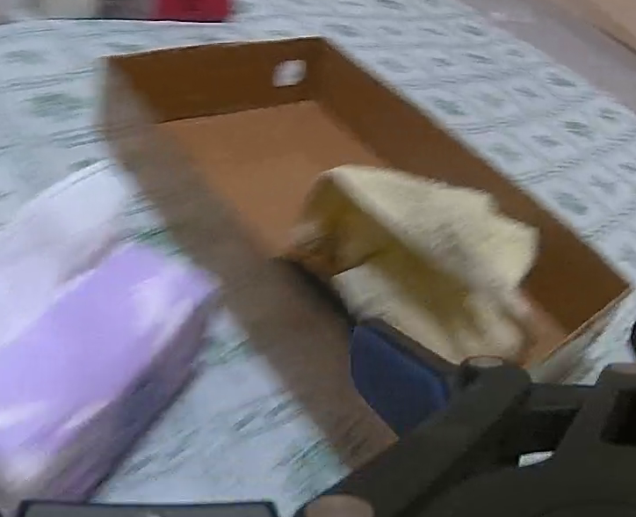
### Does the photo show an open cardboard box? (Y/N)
Y

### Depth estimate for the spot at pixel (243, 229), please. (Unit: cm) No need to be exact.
Approximately 32 cm

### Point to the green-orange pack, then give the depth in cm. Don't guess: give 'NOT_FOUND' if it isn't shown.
NOT_FOUND

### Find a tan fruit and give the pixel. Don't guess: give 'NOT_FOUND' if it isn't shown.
NOT_FOUND

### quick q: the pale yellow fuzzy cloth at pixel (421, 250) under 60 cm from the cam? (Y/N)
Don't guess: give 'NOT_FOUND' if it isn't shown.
Y

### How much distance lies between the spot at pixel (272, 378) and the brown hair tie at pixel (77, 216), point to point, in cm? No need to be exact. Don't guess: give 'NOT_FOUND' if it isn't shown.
NOT_FOUND

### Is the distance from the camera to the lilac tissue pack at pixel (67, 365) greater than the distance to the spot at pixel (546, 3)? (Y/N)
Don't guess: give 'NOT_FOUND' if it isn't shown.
N

